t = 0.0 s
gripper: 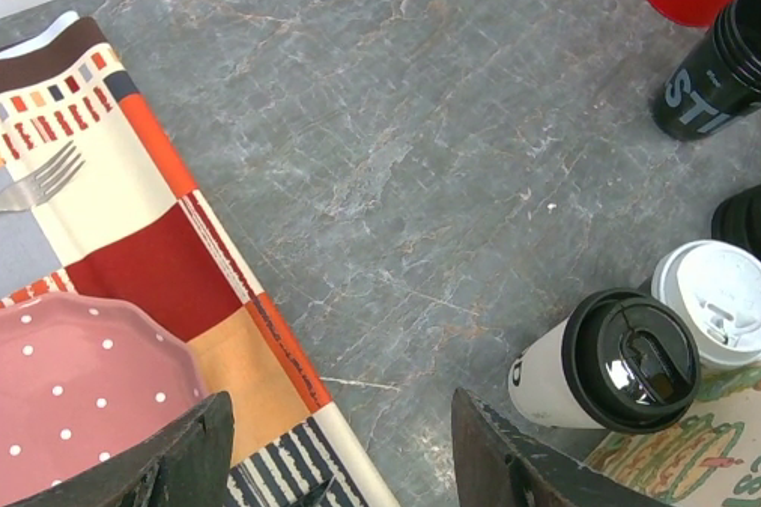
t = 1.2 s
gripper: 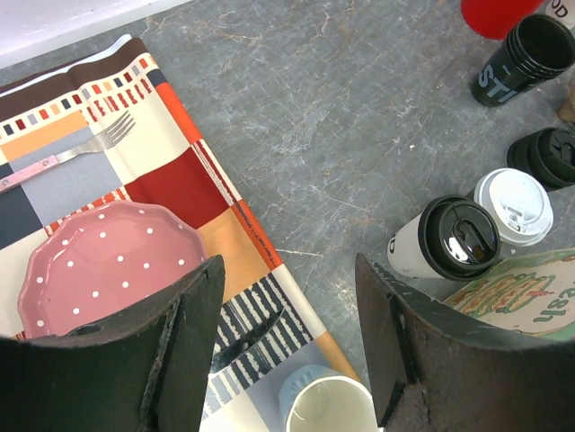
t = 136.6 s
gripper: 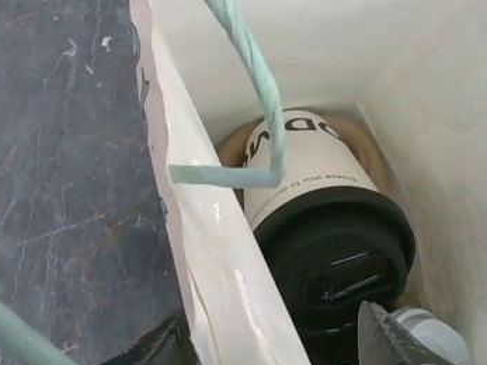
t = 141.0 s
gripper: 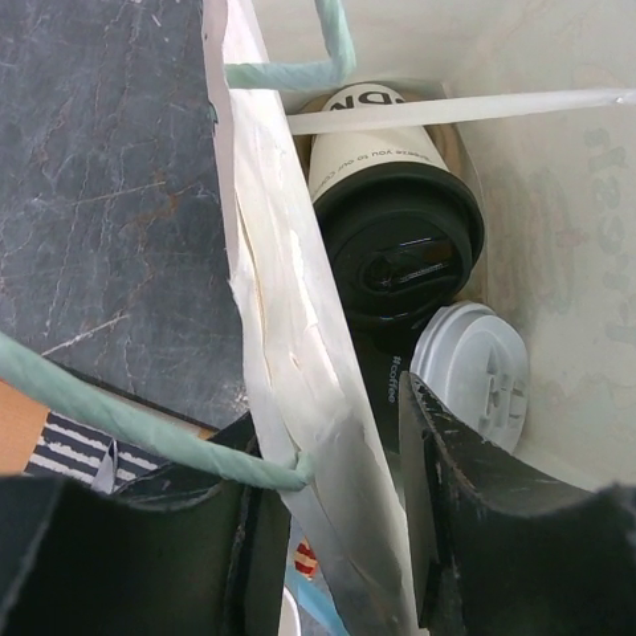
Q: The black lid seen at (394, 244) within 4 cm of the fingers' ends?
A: no
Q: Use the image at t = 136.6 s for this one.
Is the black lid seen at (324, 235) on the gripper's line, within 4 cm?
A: no
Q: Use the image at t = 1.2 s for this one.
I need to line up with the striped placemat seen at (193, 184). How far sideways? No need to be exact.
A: 12 cm left
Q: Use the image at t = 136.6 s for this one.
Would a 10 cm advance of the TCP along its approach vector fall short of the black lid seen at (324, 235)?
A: no
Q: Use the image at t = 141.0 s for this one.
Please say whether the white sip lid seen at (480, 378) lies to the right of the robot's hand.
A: yes
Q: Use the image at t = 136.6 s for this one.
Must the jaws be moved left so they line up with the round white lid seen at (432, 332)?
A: no
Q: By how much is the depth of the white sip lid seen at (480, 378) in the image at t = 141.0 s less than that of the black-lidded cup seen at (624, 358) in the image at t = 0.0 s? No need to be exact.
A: 10 cm
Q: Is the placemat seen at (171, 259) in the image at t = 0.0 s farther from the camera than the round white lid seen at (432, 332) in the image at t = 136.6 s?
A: yes
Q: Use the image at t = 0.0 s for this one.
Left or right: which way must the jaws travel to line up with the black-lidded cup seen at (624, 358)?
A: right
